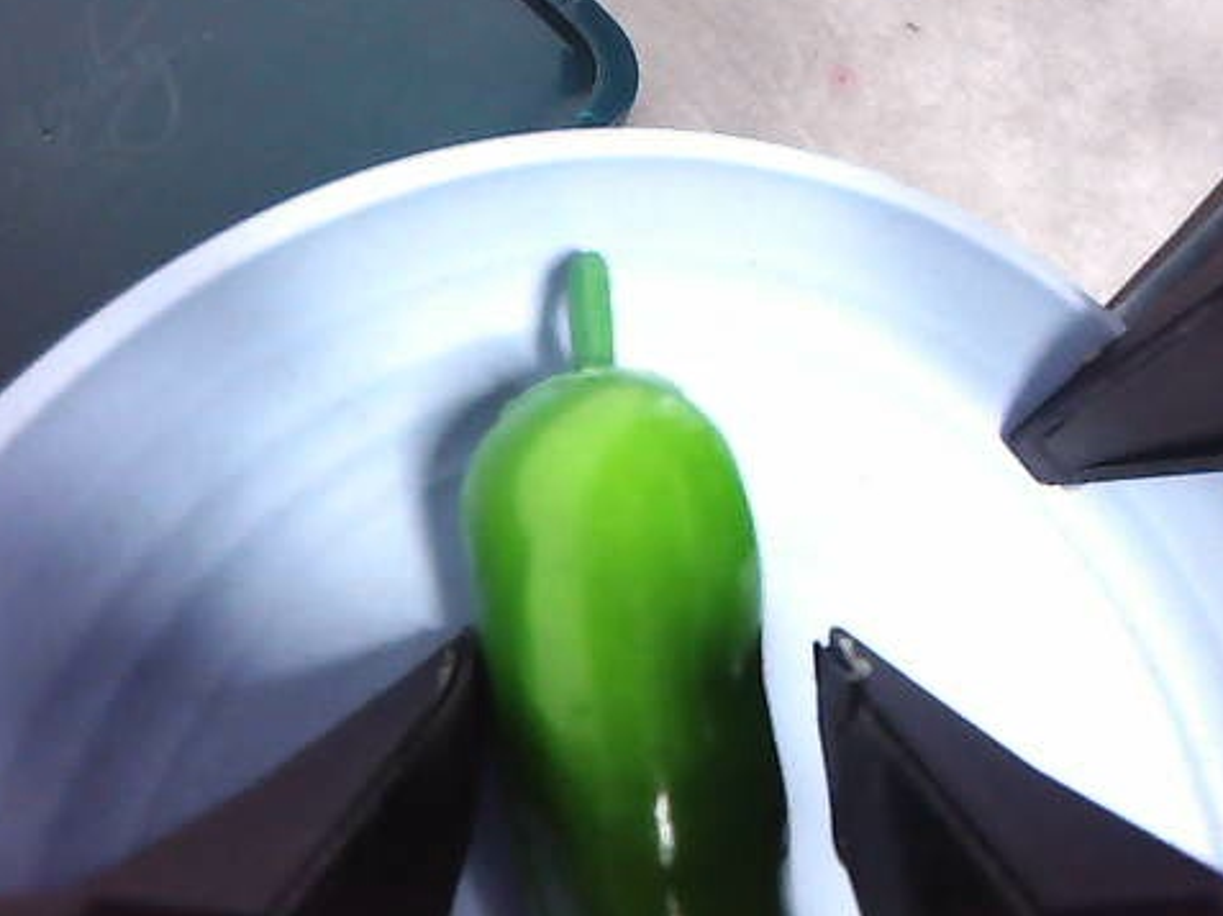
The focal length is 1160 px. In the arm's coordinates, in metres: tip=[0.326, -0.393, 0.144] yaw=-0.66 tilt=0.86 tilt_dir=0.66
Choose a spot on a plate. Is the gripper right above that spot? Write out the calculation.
Plate: at (198, 537)
Going straight down, the gripper lands at: (651, 670)
Error right in the picture ≈ -0.052 m
Error up in the picture ≈ 0.015 m
Picture right, in the arm's axes = (cos(yaw), sin(yaw)) = (cos(-0.66), sin(-0.66)) = (0.790, -0.613)
Picture up, in the arm's axes = (-sin(yaw), cos(yaw)) = (0.613, 0.790)
Move = error right × picture right + error up × picture up = -0.052 × (0.790, -0.613) + 0.015 × (0.613, 0.790) = (-0.032, 0.044) m
Goal = tip + move = (0.326, -0.393) + (-0.032, 0.044) = (0.294, -0.349) m
Distance to move = √((-0.032)² + 0.044²) = 0.054 m
Lined up (within 0.02 m)? 0.054 ≥ 0.02, so no
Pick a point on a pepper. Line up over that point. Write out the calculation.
Pepper: at (621, 588)
Going straight down, the gripper lands at: (651, 670)
Error right in the picture ≈ -0.009 m
Error up in the picture ≈ 0.003 m
Picture right, in the arm's axes = (cos(yaw), sin(yaw)) = (cos(-0.66), sin(-0.66)) = (0.790, -0.613)
Picture up, in the arm's axes = (-sin(yaw), cos(yaw)) = (0.613, 0.790)
Move = error right × picture right + error up × picture up = -0.009 × (0.790, -0.613) + 0.003 × (0.613, 0.790) = (-0.005, 0.008) m
Goal = tip + move = (0.326, -0.393) + (-0.005, 0.008) = (0.321, -0.385) m
Distance to move = √((-0.005)² + 0.008²) = 0.009 m
Lined up before the move (within 0.02 m)? 0.009 < 0.02, so yes
